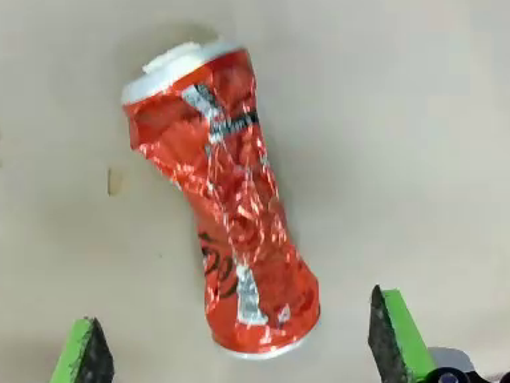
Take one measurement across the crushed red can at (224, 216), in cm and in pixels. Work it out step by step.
Actual span ≈ 13.3 cm
Opposite edges: (174, 48), (267, 357)
Span in the image = sqrt((267 - 174)^2 + (357 - 48)^2) = 323 px
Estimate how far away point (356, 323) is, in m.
0.257
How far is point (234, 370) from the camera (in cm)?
25.9
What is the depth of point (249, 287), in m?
0.183
